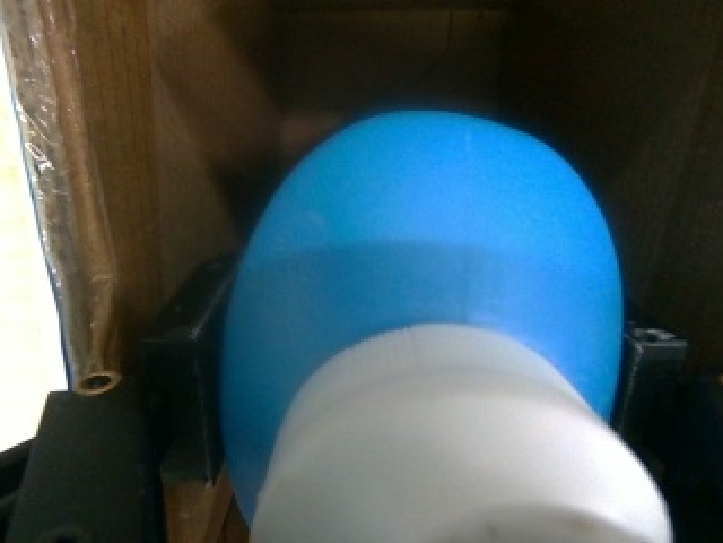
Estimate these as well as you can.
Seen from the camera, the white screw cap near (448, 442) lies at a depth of 49 millimeters.
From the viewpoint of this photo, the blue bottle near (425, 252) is 69 millimeters away.
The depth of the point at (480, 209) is 72 millimeters.
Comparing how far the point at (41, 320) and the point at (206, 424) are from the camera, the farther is the point at (41, 320).
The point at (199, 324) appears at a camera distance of 76 millimeters.
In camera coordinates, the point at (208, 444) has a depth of 78 millimeters.
